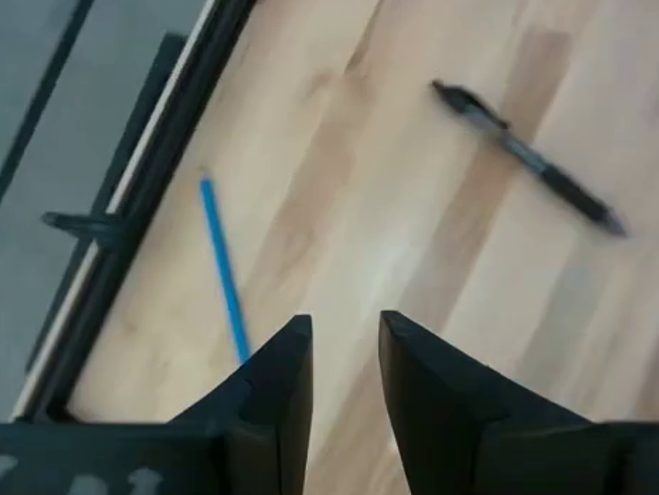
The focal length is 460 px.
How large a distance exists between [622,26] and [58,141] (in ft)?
5.714

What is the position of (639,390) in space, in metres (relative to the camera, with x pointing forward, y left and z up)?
(0.242, -0.158, -0.073)

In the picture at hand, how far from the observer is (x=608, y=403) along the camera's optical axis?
24.5 centimetres

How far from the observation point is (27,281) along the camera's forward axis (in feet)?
4.934

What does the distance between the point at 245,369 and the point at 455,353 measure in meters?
0.037

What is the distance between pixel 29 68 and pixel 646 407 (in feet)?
6.891

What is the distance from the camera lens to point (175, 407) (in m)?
0.314

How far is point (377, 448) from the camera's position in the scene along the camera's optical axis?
0.273m

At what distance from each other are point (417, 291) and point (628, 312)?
0.359 feet

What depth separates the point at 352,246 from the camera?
0.299 metres

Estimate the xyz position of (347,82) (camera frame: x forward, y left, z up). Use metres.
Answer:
(0.320, -0.012, 0.113)

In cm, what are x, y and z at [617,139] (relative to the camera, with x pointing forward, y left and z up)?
(26.6, -16.0, 6.0)

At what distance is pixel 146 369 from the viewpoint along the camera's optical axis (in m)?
0.325

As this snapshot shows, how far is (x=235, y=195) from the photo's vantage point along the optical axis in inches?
12.98

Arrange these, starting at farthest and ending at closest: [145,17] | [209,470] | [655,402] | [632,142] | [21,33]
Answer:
[21,33]
[145,17]
[632,142]
[655,402]
[209,470]

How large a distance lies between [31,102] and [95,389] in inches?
68.58

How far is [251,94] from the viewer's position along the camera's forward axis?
1.118 feet

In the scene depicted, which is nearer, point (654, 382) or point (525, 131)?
point (654, 382)

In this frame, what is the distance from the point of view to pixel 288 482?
0.216 ft

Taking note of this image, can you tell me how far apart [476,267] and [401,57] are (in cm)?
14.8

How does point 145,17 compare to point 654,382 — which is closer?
point 654,382

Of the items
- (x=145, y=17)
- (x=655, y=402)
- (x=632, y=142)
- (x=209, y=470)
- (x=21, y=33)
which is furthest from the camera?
(x=21, y=33)
